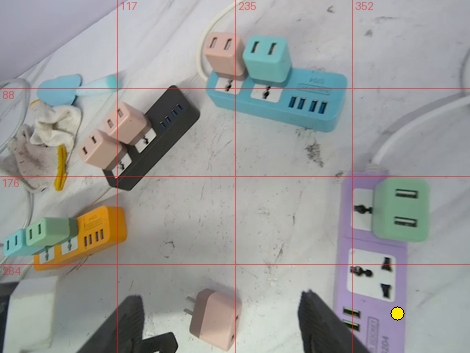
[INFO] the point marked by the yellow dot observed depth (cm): 18.6
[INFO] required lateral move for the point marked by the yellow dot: right
